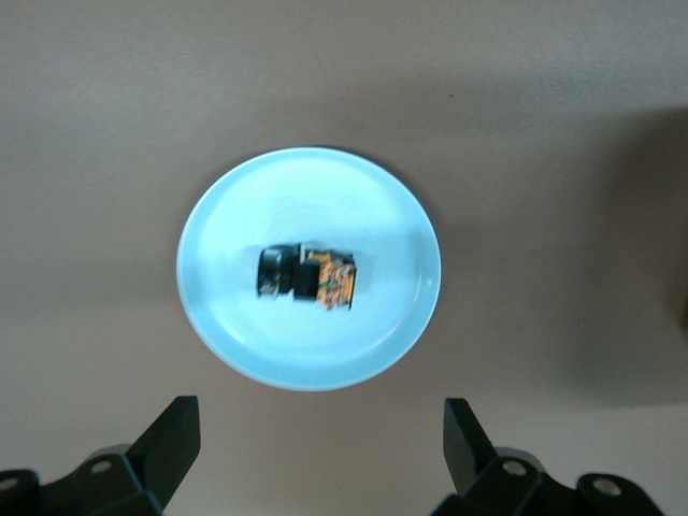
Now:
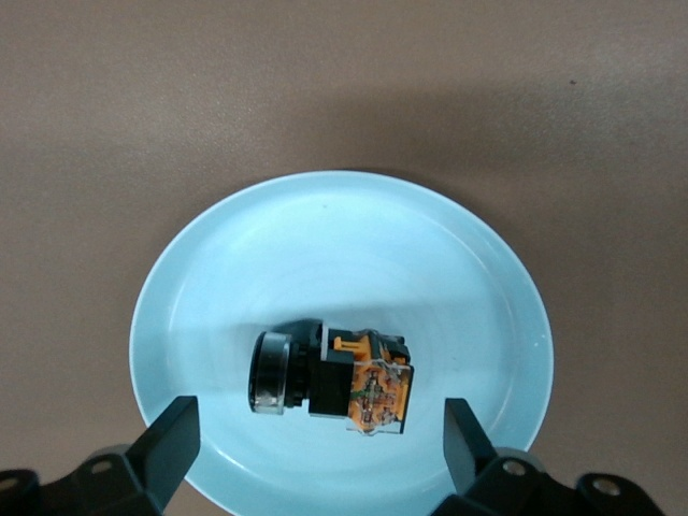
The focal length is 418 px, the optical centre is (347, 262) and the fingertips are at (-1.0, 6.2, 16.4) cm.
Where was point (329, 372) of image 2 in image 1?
[305, 270]
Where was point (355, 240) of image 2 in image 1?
[321, 191]
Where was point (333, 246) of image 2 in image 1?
[308, 195]
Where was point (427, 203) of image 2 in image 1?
[366, 168]
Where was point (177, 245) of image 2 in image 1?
[208, 196]
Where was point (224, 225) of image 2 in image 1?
[237, 182]
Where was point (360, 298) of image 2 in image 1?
[325, 228]
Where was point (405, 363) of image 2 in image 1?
[352, 266]
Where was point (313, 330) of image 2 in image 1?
[295, 246]
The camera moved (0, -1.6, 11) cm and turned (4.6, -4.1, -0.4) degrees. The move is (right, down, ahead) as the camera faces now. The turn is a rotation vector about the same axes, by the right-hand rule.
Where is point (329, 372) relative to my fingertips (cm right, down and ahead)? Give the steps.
In image 1: (305, 270)
Lens distortion: small
Corrected for the turn = (305, 270) rotated by (-4.6, 4.1, 0.4) degrees = (335, 303)
Disparity in y = 303 - 372 = -69 px
Pixels from centre = 303 - 262 = 41 px
Depth = (focal length * move down - pixels from centre * move ahead) / disparity = (418 * (-1.6) - 41 * 11) / (-69) = (-668.8 - 451) / (-69) = -1119.8 / (-69) = 16.2 cm
Right of the camera = (x - centre x) * depth / focal length = (329 - 347) * 16.2 / 418 = -0.7 cm
Down from the camera = (y - centre y) * depth / focal length = (372 - 262) * 16.2 / 418 = 4.3 cm
From the fingertips = (right, down, depth) - fingertips = (-0.7, 4.3, 16.2) - (-1.0, 6.2, 16.4) = (0.3, -1.9, -0.2) cm
If I closed now, would that point be between the fingertips? no
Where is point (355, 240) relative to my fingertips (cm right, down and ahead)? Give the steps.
In image 1: (321, 191)
Lens distortion: small
Corrected for the turn = (321, 191) rotated by (-4.6, 4.1, 0.4) degrees = (351, 225)
Disparity in y = 225 - 240 = -15 px
Pixels from centre = 225 - 262 = -37 px
Depth = (focal length * move down - pixels from centre * move ahead) / disparity = (418 * (-1.6) - (-37) * 11) / (-15) = (-668.8 - (-407)) / (-15) = -261.8 / (-15) = 17.5 cm
Right of the camera = (x - centre x) * depth / focal length = (355 - 347) * 17.5 / 418 = 0.3 cm
Down from the camera = (y - centre y) * depth / focal length = (240 - 262) * 17.5 / 418 = -0.9 cm
From the fingertips = (right, down, depth) - fingertips = (0.3, -0.9, 17.5) - (-1.0, 6.2, 16.4) = (1.3, -7.1, 1.1) cm
If I closed now, would that point be between the fingertips? no
